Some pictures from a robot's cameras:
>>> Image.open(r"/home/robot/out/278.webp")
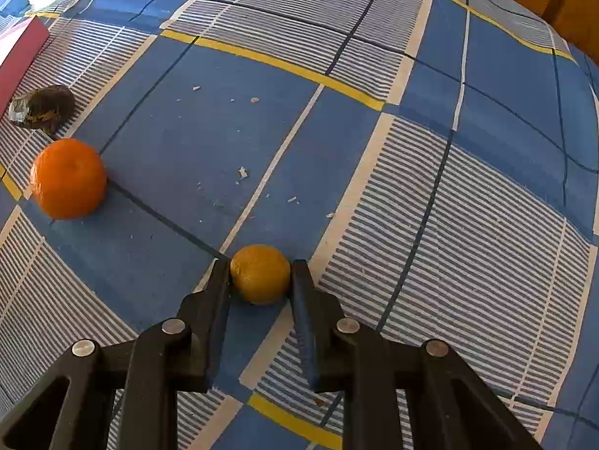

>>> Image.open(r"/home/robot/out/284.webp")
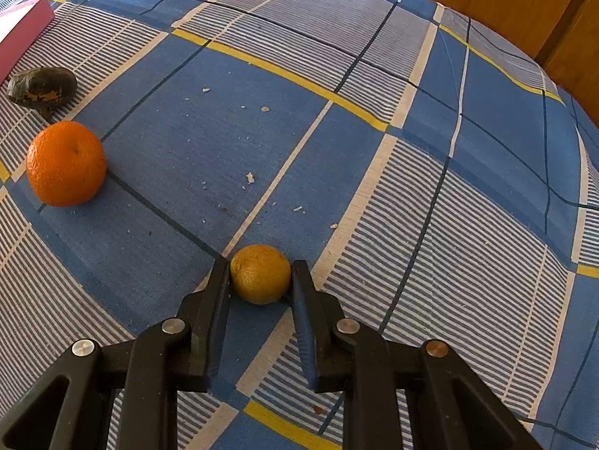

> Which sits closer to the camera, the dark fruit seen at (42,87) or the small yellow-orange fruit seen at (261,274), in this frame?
the small yellow-orange fruit
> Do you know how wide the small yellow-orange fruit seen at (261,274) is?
2.3 centimetres
